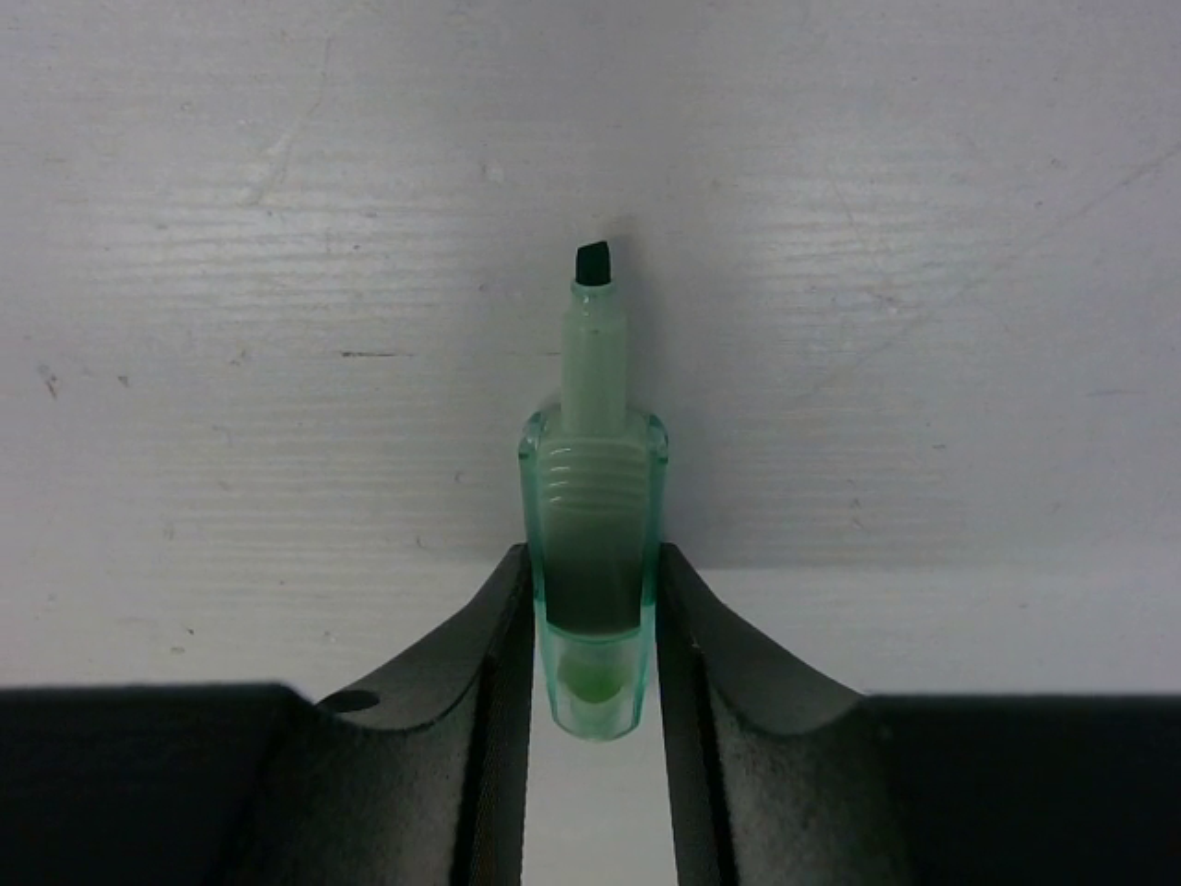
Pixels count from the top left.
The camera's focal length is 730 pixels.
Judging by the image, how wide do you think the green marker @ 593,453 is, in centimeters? 2.5
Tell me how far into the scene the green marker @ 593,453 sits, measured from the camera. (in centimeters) 12.4
